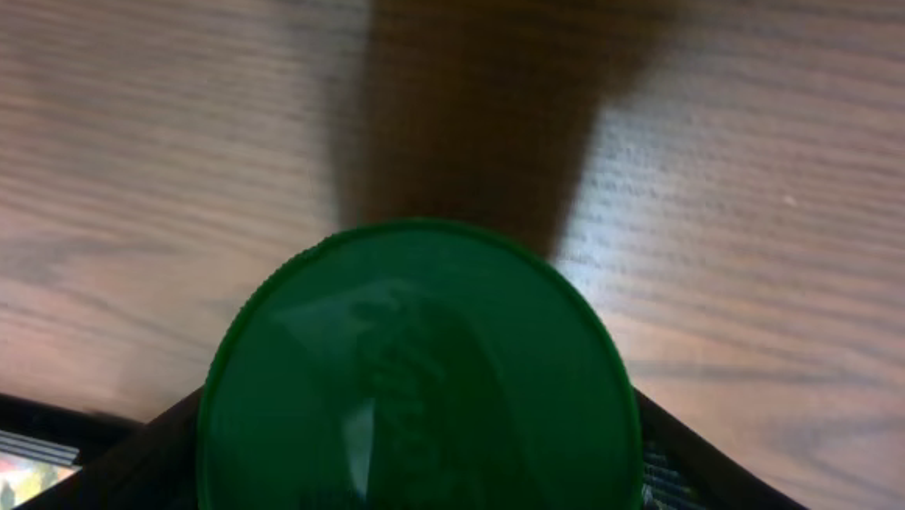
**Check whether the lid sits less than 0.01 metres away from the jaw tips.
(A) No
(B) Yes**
A

